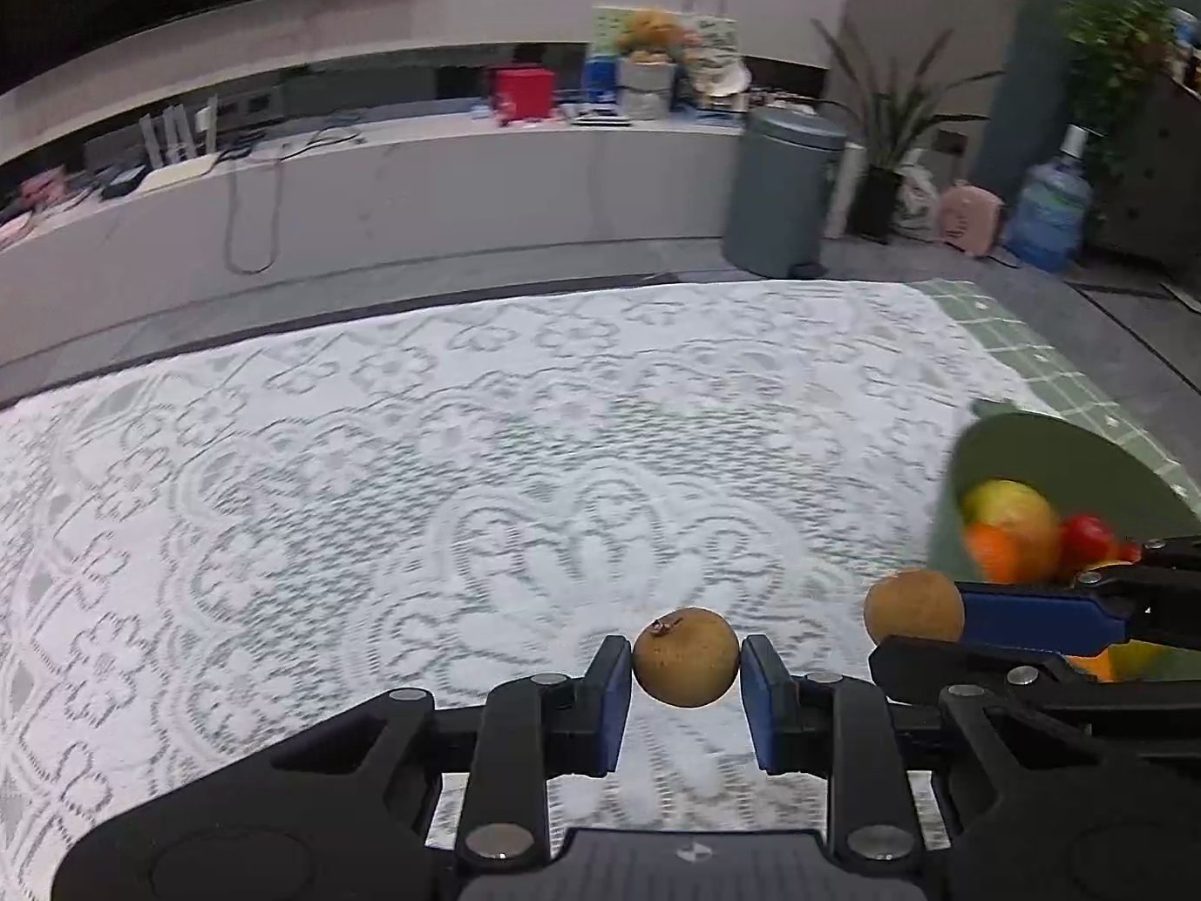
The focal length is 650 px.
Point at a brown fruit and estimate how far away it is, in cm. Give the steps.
Pixel: (687, 653)
Edges: (685, 608), (685, 707)
Size in pixels = 707 − 608 = 99 px
Physical size ≈ 2.3 cm
Distance from the camera = focal length × physical size ÷ size in pixels = 650 × 2.3 ÷ 99 = 15.1 cm
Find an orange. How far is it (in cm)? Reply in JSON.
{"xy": [996, 550], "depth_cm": 28.6}
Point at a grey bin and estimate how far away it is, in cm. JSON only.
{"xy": [788, 161], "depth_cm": 133.7}
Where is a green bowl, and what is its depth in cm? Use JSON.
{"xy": [1069, 464], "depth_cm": 35.0}
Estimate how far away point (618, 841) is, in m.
0.061
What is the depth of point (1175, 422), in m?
1.459
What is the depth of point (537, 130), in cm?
128.0
